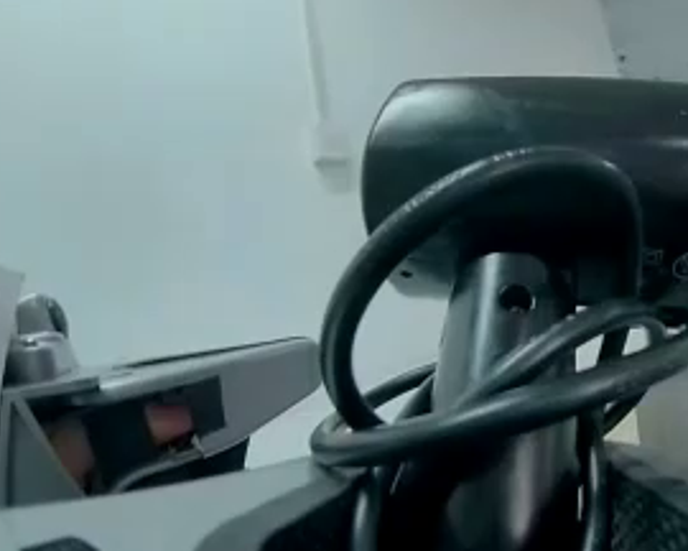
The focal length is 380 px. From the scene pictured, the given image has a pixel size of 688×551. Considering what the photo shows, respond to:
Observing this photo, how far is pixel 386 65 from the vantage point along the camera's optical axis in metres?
1.038

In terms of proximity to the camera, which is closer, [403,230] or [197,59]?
[403,230]

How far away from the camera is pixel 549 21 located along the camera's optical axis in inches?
56.89

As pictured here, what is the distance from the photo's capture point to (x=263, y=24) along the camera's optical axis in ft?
2.933

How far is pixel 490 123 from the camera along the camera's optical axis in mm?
102

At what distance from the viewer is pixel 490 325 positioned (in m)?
0.096

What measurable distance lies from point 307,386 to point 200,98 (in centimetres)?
84.0

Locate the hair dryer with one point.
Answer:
(564, 172)

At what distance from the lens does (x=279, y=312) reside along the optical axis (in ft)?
2.920

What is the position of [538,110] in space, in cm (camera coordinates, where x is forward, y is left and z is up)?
(9.7, -5.5, 5.0)

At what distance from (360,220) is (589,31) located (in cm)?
192.2

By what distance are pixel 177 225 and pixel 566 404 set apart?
849 millimetres

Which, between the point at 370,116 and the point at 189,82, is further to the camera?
the point at 370,116

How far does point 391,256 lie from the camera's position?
0.296ft

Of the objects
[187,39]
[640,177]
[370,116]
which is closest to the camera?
[640,177]

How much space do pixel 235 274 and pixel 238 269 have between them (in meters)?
0.012

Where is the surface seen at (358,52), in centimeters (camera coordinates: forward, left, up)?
(100.0, -0.5, 61.4)

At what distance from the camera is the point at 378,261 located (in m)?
0.091
